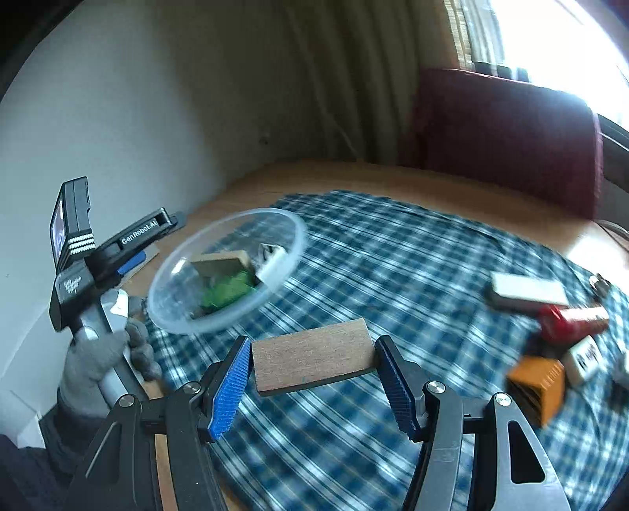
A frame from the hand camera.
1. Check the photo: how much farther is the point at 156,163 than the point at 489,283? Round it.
28 centimetres.
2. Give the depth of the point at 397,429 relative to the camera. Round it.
13 centimetres.
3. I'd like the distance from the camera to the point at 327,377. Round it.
10 centimetres.
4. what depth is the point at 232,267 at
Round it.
28 centimetres.
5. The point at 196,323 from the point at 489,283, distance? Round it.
28 centimetres.
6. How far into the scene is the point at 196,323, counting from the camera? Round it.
20 centimetres.
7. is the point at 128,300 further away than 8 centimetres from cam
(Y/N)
Y.
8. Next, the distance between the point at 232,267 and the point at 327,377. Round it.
22 centimetres.
